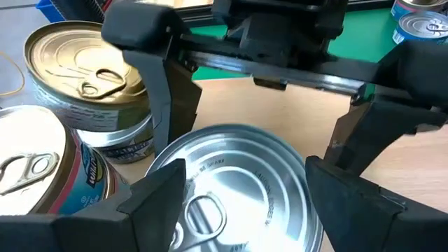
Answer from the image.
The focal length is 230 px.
### Give me the depth of the silver-topped can seen at (231, 174). In inches, please.
5 in

### Determine whether the gripper is lined up with the silver-topped can seen at (231, 174) to a tolerance of 1 in.
yep

